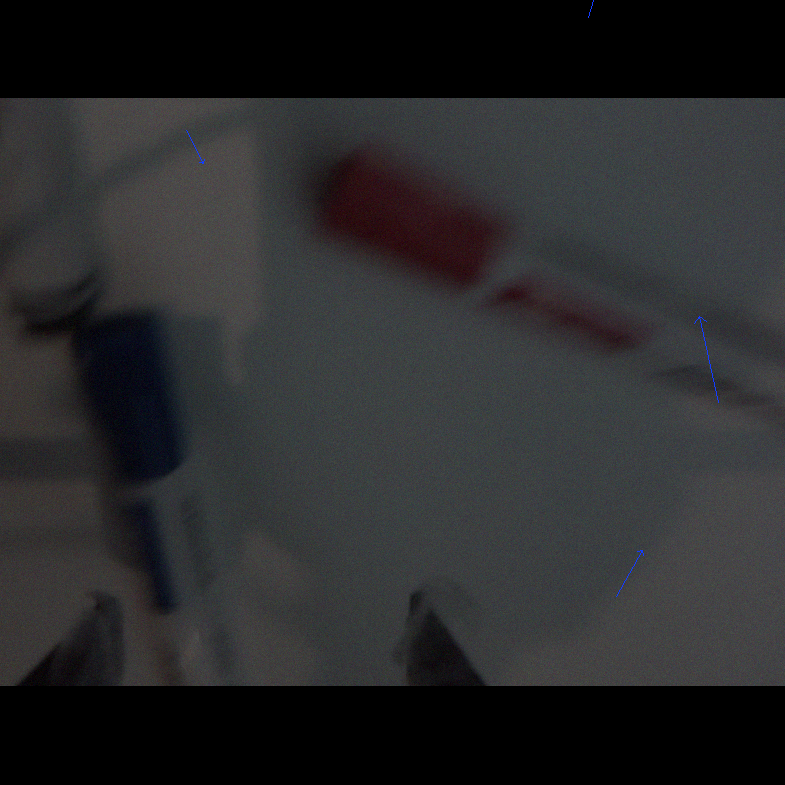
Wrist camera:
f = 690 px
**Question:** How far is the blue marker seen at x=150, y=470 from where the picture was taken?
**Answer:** 5.7 inches.

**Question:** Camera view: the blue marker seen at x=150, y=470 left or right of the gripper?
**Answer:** Left.

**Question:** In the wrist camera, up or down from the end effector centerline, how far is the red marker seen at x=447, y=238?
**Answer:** Up by 1.2 inches.

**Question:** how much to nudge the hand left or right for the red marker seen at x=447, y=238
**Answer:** Right by 1.1 inches.

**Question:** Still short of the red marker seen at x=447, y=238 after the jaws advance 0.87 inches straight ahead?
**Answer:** Yep.

